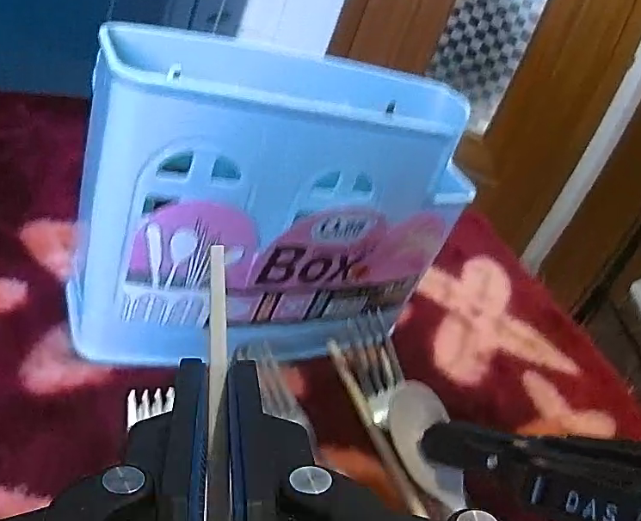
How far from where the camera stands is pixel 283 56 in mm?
231

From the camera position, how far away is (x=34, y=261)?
0.260m

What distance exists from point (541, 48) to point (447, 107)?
1.386 m

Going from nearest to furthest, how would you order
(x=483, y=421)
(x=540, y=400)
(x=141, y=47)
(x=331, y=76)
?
(x=141, y=47)
(x=331, y=76)
(x=483, y=421)
(x=540, y=400)

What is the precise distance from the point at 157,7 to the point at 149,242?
100.8 cm

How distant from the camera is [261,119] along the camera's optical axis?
0.180m

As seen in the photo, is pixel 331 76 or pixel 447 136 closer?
pixel 447 136

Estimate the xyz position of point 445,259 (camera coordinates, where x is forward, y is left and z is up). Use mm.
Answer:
(423, -101, 0)

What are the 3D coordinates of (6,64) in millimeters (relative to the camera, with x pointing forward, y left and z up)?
(644, 452, 290)

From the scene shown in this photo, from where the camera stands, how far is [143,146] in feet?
0.564

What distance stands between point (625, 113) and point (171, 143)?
1.610m

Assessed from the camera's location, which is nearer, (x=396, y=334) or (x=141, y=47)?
(x=141, y=47)

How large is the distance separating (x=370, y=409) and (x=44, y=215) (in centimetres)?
22.1

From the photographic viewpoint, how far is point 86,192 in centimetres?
20.8

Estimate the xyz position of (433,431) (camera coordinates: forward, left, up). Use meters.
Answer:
(0.228, -0.052, -0.076)

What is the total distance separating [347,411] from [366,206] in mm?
102

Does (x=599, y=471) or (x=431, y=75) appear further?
(x=431, y=75)

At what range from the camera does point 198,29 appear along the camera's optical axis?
50.03 inches

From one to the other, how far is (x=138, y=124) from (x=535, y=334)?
1.100 feet

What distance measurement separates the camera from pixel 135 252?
19.8 cm

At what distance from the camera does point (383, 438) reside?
24.9 centimetres

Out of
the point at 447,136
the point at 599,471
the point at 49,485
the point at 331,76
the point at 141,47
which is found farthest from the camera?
the point at 331,76

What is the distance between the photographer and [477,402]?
298mm
